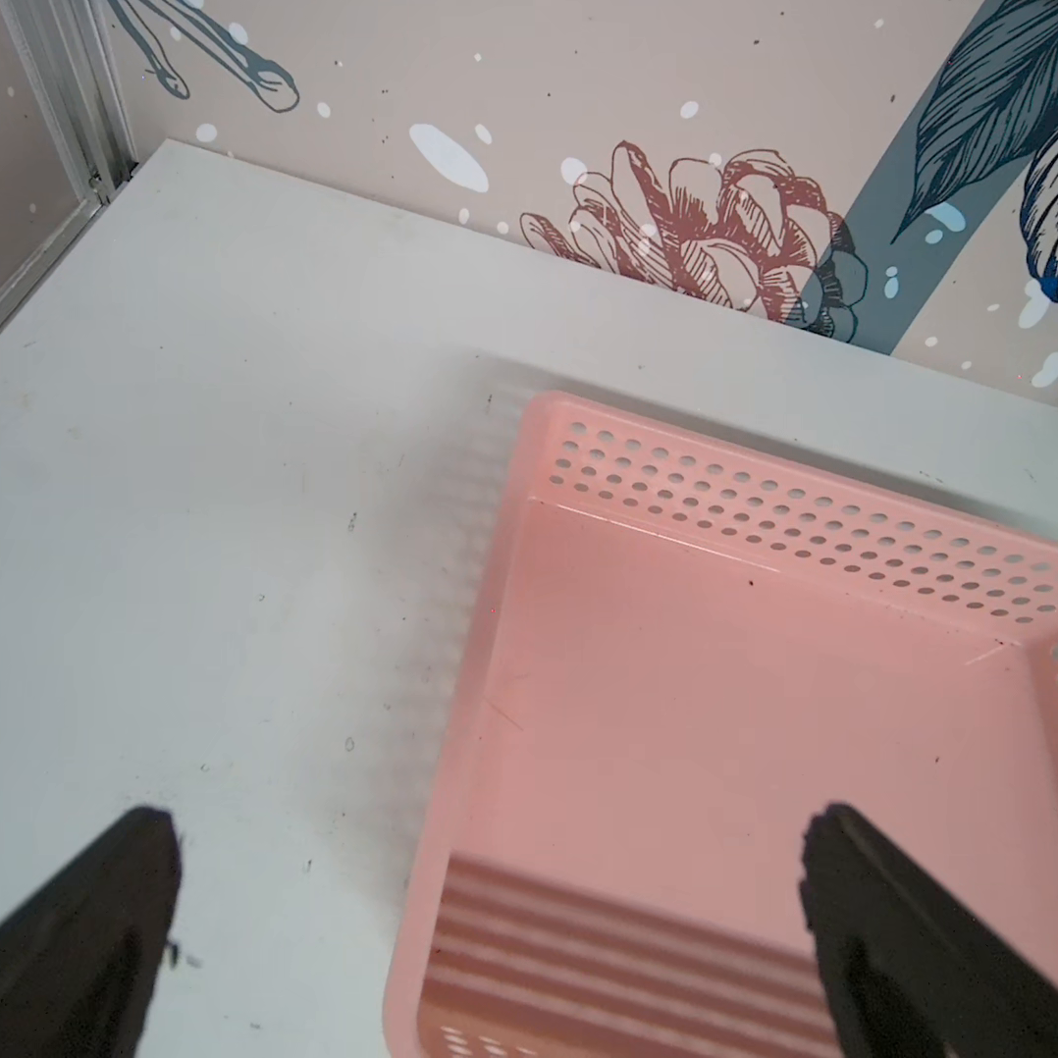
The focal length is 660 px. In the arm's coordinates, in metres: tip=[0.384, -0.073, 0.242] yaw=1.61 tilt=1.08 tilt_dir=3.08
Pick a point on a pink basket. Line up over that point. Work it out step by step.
Pink basket: pixel (755, 638)
Where the gripper would land: (414, 891)
Gap right in the picture: about 0.187 m
Gap up in the picture: about 0.116 m
Picture right, in the arm's axes = (cos(yaw), sin(yaw)) = (cos(1.61), sin(1.61)) = (-0.039, 0.999)
Picture up, in the arm's axes = (-sin(yaw), cos(yaw)) = (-0.999, -0.039)
Move = gap right * picture right + gap up * picture up = 0.187 * (-0.039, 0.999) + 0.116 * (-0.999, -0.039) = (-0.123, 0.182) m
Target = tip + move = (0.384, -0.073) + (-0.123, 0.182) = (0.261, 0.109) m
Distance to move = sqrt((-0.123)^2 + 0.182^2) = 0.220 m
Already lined up (within 0.02 m)? 0.220 >= 0.02, so no
